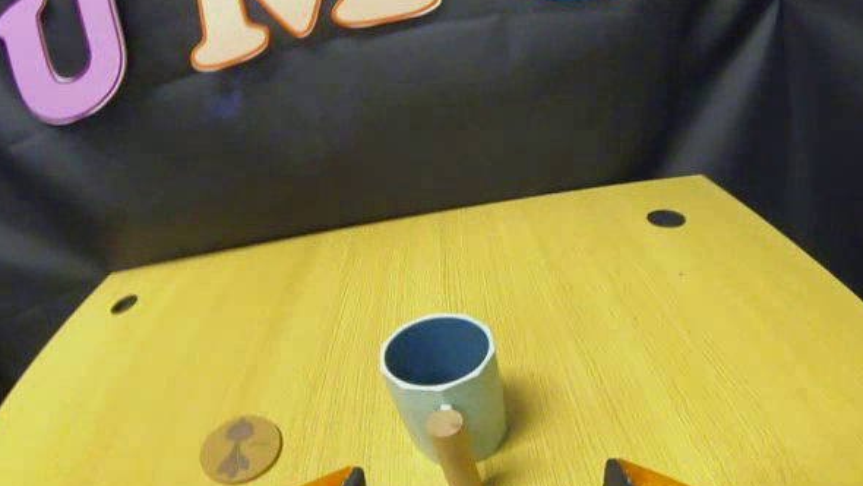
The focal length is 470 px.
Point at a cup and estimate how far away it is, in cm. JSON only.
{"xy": [438, 359], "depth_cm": 34.6}
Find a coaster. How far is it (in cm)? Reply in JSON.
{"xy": [242, 447], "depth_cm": 34.9}
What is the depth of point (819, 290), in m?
0.41
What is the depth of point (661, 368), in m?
0.37
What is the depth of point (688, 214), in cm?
59.2
